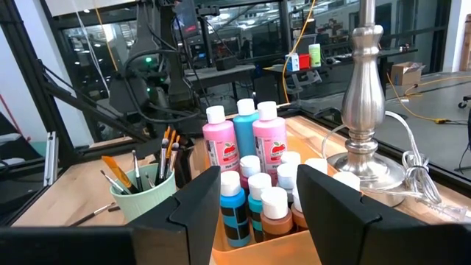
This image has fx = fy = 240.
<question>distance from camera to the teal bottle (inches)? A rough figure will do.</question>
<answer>It's about 15 inches away.</answer>
